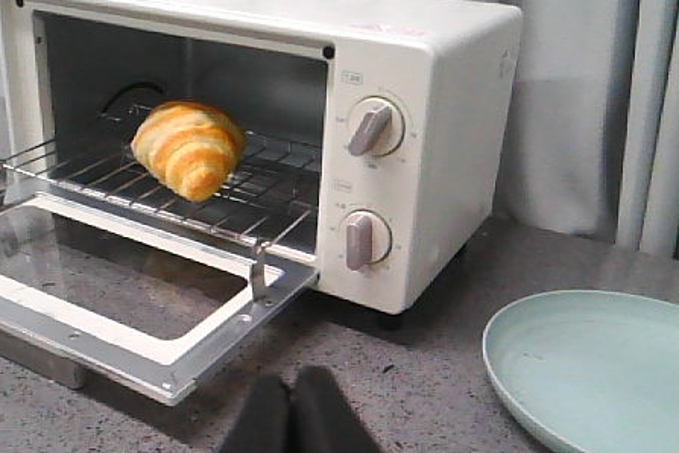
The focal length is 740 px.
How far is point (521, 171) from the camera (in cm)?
74.8
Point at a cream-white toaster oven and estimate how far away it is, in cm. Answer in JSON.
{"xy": [366, 96], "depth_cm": 46.0}
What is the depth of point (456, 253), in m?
0.64
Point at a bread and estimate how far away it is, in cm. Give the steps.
Position in the image: (187, 142)
Opposite edges: (161, 181), (216, 108)
Span in the image = √((216 − 161)² + (181 − 108)²) = 91 px
Real span ≈ 7.1 cm
Distance = focal length × real span / span in the image = 740 × 7.1 / 91 = 57.7 cm
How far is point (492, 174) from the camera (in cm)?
62.8
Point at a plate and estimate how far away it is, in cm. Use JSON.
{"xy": [646, 391], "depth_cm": 47.4}
